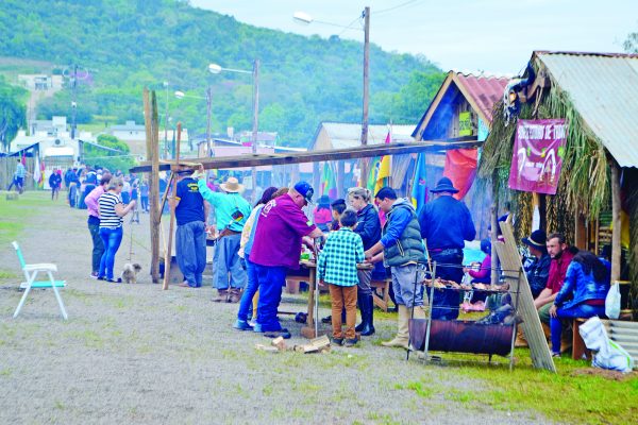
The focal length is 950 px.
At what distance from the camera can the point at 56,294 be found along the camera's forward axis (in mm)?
12086

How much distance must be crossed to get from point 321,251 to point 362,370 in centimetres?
196

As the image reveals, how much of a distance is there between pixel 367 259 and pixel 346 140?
81.3 ft

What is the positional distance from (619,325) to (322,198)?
421 inches

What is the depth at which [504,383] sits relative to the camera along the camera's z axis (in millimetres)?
9141

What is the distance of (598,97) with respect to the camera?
11.8 m

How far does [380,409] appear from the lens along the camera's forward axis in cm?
788

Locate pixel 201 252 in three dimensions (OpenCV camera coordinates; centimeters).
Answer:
(-205, 70, 1658)

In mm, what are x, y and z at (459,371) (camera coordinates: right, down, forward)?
(1455, 1641, 9789)

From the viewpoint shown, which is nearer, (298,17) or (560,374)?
(560,374)

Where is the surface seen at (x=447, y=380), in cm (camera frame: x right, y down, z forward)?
(125, 165, 926)

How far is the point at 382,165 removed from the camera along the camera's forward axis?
2266 centimetres

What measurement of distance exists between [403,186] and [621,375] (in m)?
14.3

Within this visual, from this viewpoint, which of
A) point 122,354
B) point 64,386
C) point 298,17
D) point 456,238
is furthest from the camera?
point 298,17

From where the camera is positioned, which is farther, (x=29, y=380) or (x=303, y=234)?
(x=303, y=234)

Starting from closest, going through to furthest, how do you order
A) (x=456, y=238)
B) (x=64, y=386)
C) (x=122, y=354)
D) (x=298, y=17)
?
(x=64, y=386) < (x=122, y=354) < (x=456, y=238) < (x=298, y=17)

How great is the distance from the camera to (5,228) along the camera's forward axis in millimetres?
28453

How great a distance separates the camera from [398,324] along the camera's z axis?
12.0 meters

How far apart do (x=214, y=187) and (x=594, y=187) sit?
60.5 feet

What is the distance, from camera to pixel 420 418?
766 centimetres

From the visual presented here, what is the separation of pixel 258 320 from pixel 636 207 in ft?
15.5

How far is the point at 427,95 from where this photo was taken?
51.4 metres

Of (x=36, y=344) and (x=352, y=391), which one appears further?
(x=36, y=344)
